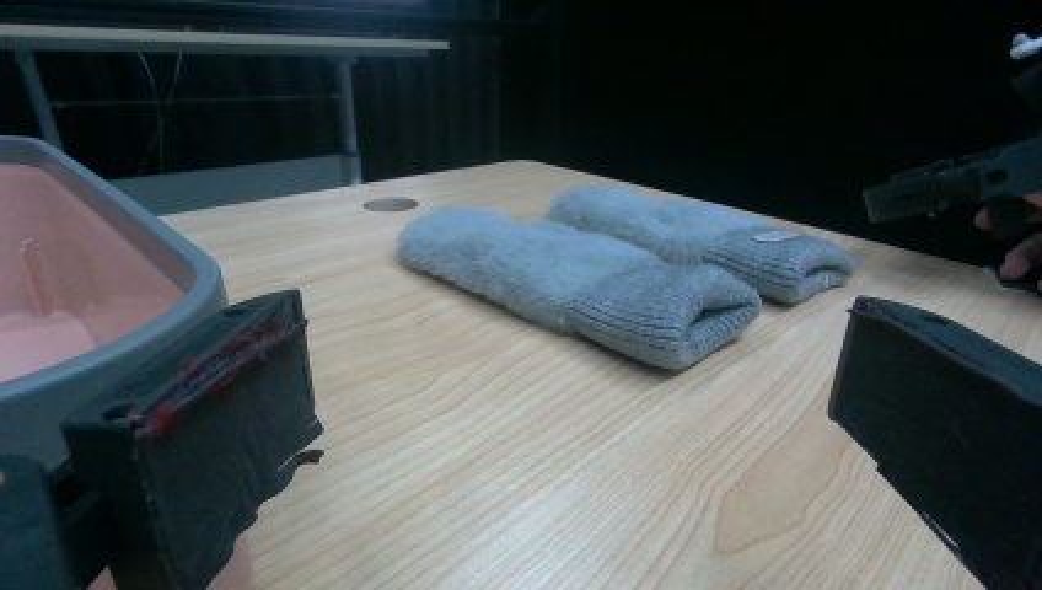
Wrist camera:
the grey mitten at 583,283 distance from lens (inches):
10.8
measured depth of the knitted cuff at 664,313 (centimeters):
23.5
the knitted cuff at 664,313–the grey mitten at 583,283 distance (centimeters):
5.3
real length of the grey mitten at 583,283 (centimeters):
20.8
